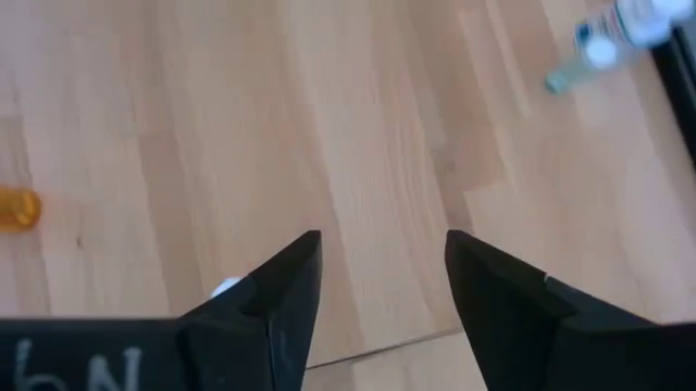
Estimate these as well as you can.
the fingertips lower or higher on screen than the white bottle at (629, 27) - lower
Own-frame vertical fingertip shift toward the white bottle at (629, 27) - up
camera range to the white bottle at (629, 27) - 303 mm
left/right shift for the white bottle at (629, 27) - right by 232 mm
